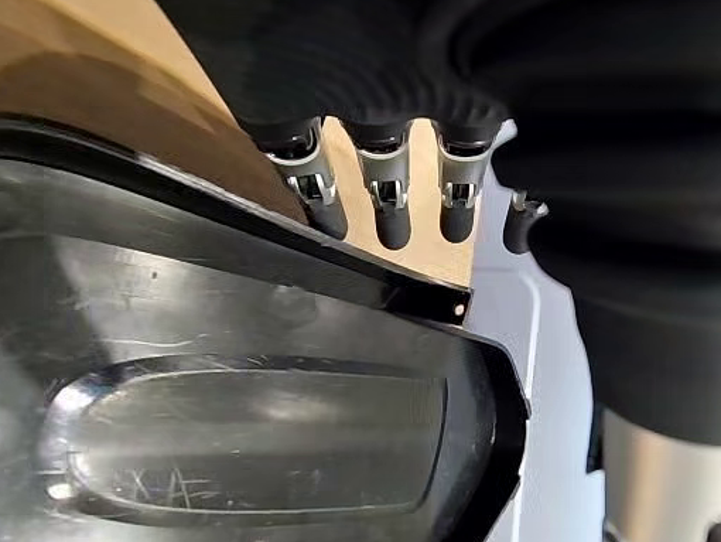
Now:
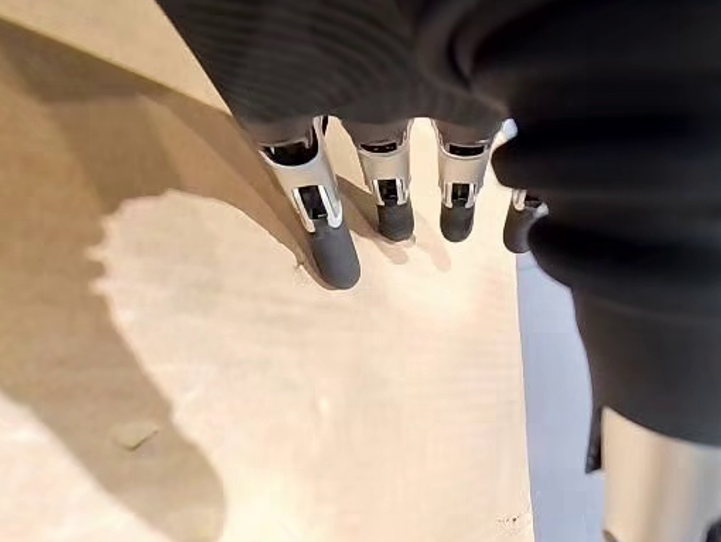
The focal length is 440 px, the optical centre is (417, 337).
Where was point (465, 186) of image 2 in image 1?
on the gripper
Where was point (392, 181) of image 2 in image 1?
on the gripper
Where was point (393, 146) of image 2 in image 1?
on the gripper
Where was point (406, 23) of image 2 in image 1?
on the gripper
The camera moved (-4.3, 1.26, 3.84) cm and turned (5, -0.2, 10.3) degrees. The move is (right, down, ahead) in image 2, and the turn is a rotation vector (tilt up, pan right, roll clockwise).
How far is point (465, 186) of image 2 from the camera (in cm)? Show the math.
Match in image 1: it moves with the camera, so can't triangulate
Depth by eye ~ 15.3 cm
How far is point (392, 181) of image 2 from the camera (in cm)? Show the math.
Match in image 1: it moves with the camera, so can't triangulate
Depth by eye ~ 15.1 cm
